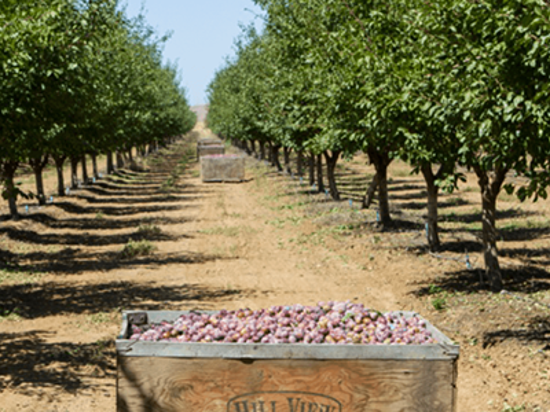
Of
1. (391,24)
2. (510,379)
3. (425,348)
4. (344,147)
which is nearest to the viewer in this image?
(425,348)

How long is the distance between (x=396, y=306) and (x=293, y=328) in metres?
9.10

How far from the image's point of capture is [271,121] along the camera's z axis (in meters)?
37.6

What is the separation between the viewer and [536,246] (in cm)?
2514

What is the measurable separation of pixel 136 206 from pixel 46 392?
29809mm

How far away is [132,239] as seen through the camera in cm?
2832

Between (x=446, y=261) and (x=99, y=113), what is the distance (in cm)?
1424

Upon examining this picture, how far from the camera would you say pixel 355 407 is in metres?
7.46

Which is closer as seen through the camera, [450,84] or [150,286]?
[450,84]

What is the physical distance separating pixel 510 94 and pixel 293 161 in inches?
2653

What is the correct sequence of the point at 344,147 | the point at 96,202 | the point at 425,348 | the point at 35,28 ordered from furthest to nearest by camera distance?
the point at 96,202
the point at 344,147
the point at 35,28
the point at 425,348

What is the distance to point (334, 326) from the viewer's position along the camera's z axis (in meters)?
8.12

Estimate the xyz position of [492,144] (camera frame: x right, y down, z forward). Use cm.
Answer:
(277, -78, 1208)

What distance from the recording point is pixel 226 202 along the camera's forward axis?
42.0m

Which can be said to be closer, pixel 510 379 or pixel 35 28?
pixel 510 379

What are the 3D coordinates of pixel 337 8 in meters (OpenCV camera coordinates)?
(1.40, -4.44, 21.17)

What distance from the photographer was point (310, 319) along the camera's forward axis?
27.1 ft

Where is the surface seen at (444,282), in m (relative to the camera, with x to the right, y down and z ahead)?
(3.30, 1.49, 18.45)

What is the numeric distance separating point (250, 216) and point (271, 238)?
719 cm

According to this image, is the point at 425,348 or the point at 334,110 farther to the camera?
the point at 334,110

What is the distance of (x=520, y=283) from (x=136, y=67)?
29787mm

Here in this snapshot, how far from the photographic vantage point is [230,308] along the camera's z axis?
16.7 metres

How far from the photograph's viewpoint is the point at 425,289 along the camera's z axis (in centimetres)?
1802
